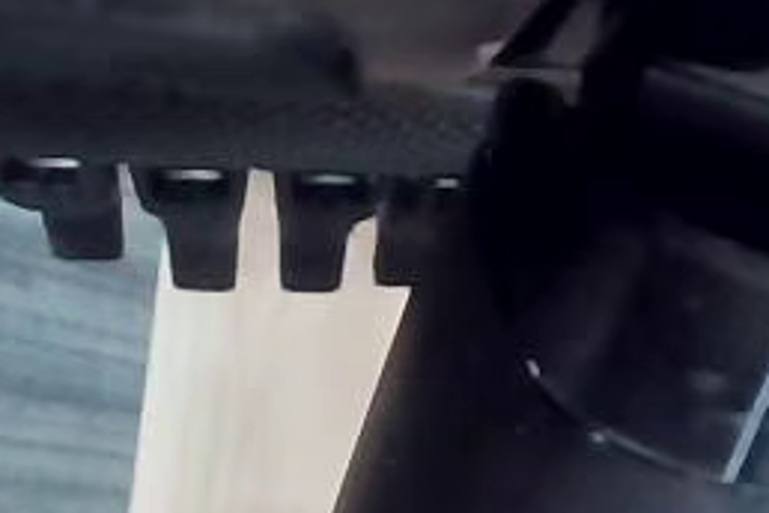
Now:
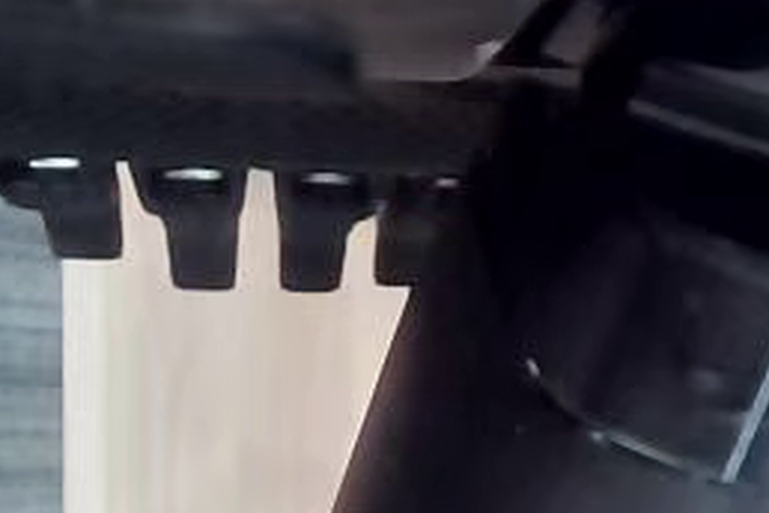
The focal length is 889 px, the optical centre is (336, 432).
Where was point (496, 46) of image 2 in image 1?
on the gripper
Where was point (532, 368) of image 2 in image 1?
on the gripper
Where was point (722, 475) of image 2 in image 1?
on the gripper
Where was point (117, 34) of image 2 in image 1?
on the gripper
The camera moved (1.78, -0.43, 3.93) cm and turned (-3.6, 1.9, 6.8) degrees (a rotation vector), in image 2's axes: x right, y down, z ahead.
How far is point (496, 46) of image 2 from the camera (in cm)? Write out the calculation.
In image 1: it moves with the camera, so can't triangulate
Depth ~ 5.0 cm
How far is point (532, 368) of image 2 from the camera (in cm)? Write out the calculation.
In image 1: it moves with the camera, so can't triangulate
Depth ~ 4.6 cm
